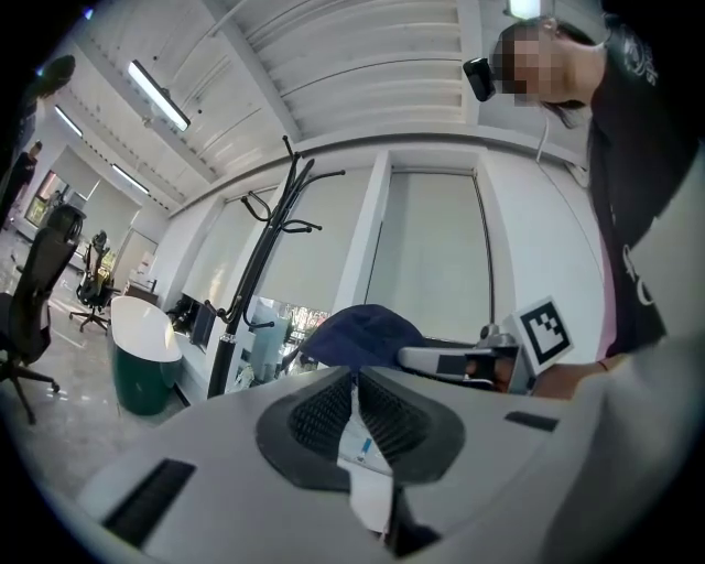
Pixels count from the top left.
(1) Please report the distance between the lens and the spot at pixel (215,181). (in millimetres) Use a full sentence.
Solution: From the viewpoint of this photo, the spot at pixel (215,181) is 2040 mm away.
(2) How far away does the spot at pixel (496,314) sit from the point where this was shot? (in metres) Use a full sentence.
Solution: The depth of the spot at pixel (496,314) is 0.763 m.
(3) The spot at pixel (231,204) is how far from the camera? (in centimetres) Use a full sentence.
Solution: Looking through the camera, the spot at pixel (231,204) is about 218.6 cm away.
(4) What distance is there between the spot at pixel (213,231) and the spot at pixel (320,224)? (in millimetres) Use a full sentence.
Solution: A straight line from the spot at pixel (213,231) to the spot at pixel (320,224) would be 2037 mm long.
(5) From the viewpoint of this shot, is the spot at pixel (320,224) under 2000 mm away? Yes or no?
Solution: Yes
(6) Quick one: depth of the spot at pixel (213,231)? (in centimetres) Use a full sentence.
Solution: The spot at pixel (213,231) lies at roughly 203.3 cm from the camera.
